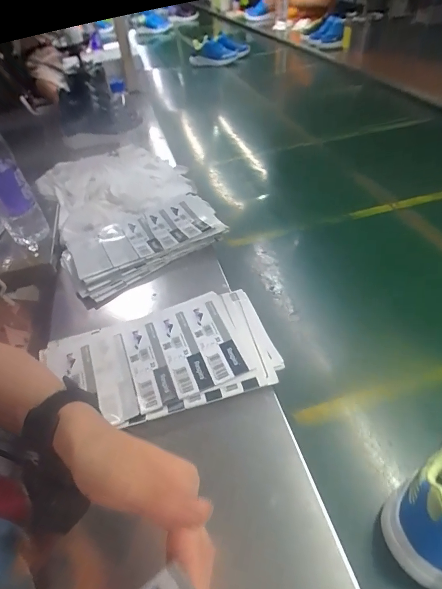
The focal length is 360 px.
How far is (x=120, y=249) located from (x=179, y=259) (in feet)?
0.337

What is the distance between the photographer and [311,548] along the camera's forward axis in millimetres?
308

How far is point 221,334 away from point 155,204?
345 millimetres

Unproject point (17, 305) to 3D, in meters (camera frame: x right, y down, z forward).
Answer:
(-0.350, 0.019, 0.615)

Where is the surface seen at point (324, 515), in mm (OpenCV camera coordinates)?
(91, 196, 316)

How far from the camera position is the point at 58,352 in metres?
0.464

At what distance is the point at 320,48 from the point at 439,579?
2.111 metres

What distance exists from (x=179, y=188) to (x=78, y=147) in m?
0.430

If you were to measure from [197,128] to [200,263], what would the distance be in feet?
6.734

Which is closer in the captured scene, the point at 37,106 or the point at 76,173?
the point at 76,173

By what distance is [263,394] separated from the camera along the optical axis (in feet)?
1.317

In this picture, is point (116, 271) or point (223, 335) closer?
point (223, 335)

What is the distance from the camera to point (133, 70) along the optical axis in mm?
1298

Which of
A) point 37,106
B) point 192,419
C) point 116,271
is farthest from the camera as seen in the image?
point 37,106

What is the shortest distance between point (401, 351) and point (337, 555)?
25.60 inches

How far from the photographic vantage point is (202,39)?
166.2 centimetres

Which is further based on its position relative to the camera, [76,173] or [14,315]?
[76,173]

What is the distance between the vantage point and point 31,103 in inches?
84.09

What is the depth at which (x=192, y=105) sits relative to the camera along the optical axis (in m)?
2.184

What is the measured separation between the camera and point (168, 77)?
7.817 feet

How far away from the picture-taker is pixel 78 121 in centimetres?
97.7

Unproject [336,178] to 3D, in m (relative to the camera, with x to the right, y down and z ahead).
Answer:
(0.366, -0.368, 1.132)

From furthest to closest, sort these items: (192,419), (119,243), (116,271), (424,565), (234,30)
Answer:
(234,30)
(119,243)
(116,271)
(192,419)
(424,565)
